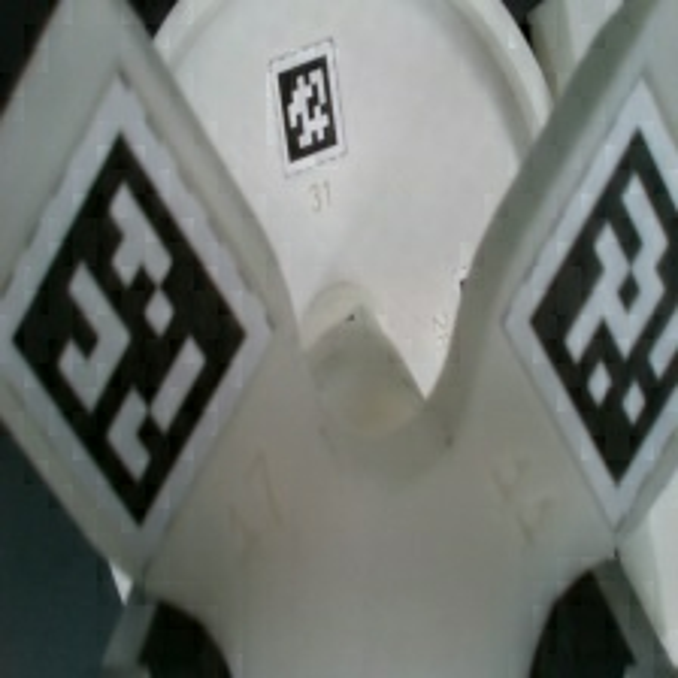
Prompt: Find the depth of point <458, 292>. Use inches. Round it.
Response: That's 8 inches.

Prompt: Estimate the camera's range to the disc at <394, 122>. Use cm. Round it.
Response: The disc at <394, 122> sits about 19 centimeters away.

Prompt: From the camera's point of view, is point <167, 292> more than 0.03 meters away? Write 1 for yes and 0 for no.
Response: 1

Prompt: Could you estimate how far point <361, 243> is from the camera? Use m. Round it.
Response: Its depth is about 0.20 meters.

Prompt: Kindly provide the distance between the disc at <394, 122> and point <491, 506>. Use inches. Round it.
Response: I'd say 6 inches.

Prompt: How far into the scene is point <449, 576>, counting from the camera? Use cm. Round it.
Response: Point <449, 576> sits about 6 centimeters away.

